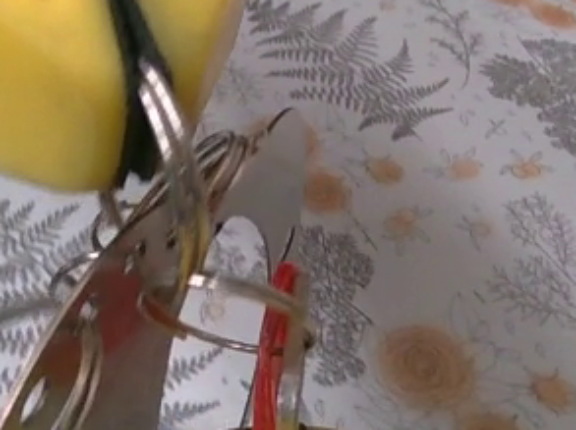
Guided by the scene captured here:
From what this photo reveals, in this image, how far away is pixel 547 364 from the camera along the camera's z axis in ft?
1.098

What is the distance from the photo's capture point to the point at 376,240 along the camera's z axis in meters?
0.371

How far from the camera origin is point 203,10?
6.5cm

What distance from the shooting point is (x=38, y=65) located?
5.9cm

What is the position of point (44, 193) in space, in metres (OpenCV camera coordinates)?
(-0.118, -0.011, 0.368)

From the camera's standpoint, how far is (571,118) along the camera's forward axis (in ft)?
1.479

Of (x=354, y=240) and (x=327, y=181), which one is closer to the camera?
(x=354, y=240)

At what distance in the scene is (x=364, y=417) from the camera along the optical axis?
0.308 meters

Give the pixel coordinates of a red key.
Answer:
[264, 403]

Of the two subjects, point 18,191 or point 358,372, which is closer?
point 358,372

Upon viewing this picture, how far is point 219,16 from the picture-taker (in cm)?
6.6

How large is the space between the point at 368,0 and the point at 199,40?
1.560 feet

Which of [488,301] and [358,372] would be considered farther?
[488,301]

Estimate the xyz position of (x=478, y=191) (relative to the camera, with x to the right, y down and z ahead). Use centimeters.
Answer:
(9.9, -1.2, 40.1)

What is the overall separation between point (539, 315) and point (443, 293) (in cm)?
4.4

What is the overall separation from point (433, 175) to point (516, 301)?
0.273 ft

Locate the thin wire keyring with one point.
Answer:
[203,295]

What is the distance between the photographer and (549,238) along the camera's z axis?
1.262 feet

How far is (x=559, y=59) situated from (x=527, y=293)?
0.654ft
